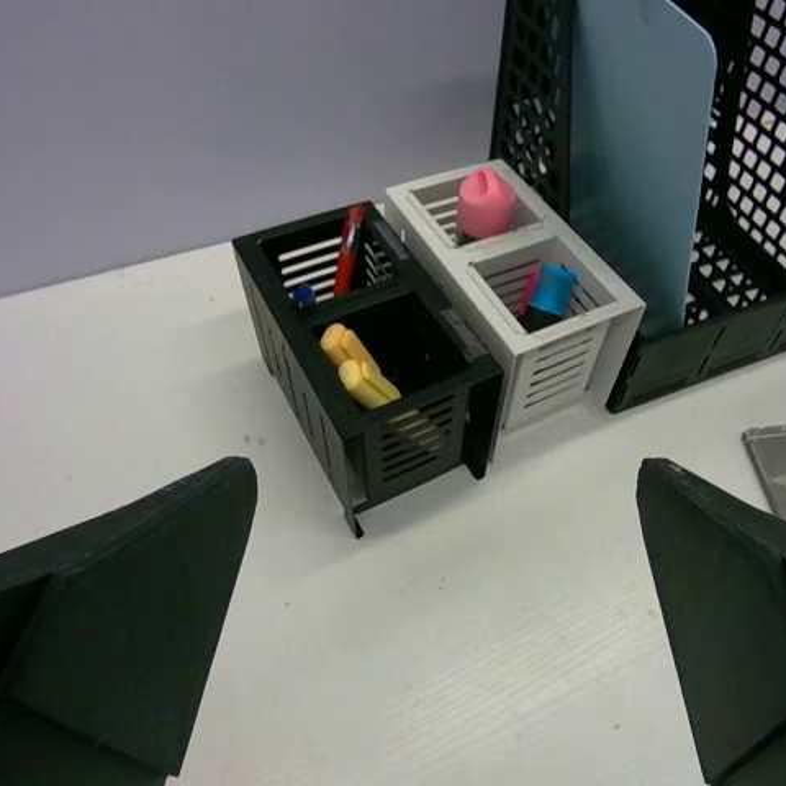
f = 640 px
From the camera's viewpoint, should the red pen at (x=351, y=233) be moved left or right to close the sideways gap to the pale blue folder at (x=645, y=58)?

Right.

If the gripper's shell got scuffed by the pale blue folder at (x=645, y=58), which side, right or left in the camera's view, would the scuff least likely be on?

Left.

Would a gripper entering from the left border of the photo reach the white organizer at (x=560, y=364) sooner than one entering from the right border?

No.

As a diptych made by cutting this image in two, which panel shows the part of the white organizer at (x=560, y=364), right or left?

Right.

